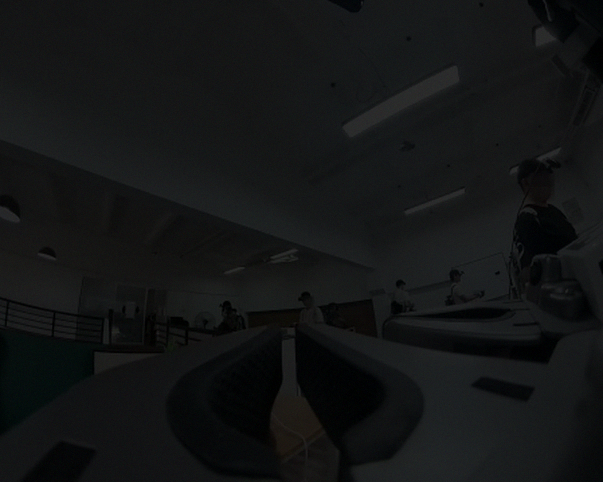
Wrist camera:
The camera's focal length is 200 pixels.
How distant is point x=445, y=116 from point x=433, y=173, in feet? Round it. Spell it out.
Five feet
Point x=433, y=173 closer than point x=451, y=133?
Nope
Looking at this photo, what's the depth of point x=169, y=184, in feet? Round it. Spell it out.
Five feet
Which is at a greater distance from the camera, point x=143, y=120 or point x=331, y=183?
Point x=331, y=183
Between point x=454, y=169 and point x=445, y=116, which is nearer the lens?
Point x=445, y=116
